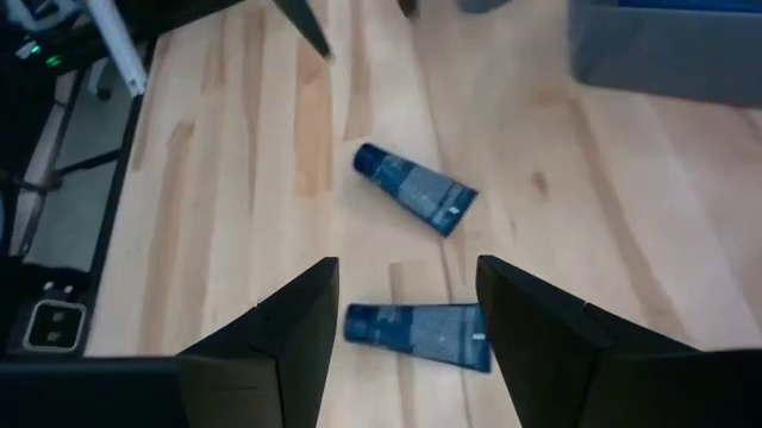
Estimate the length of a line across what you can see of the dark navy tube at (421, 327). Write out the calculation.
Actual size: about 3.5 cm
Edge pixels: (415, 356), (426, 305)
Size in pixels = sqrt((426 - 415)^2 + (356 - 305)^2) = 52 px
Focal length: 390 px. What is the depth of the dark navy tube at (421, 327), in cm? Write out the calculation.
Depth = focal length * actual size / size in pixels = 390 * 3.5 / 52 = 26.2 cm
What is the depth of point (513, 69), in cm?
34.5
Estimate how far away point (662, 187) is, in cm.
26.7
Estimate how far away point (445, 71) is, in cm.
36.9
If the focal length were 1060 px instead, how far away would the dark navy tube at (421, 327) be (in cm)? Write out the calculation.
Depth = focal length * actual size / size in pixels = 1060 * 3.5 / 52 = 71.3 cm
